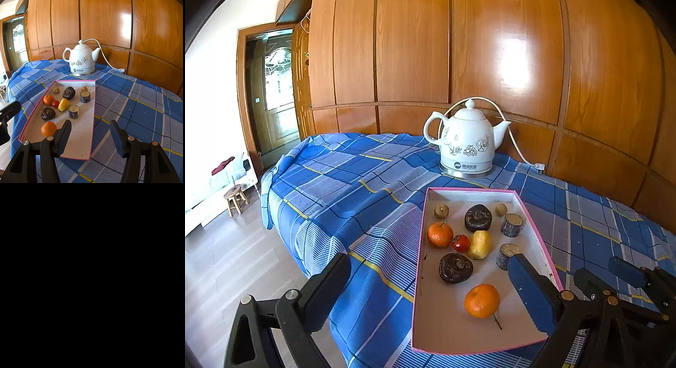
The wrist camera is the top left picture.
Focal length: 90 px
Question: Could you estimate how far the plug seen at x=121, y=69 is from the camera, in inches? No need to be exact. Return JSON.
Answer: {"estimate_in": 20}

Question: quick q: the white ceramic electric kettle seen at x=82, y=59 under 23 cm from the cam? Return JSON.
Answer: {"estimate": false}

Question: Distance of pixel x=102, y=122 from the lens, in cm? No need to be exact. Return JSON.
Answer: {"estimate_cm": 23}

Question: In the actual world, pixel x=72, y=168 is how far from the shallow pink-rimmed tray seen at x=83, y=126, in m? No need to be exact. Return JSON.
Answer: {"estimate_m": 0.11}

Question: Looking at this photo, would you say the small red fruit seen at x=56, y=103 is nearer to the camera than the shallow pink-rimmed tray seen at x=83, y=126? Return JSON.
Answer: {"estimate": false}

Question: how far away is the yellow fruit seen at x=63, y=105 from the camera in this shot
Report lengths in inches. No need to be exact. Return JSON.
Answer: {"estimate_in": 10}

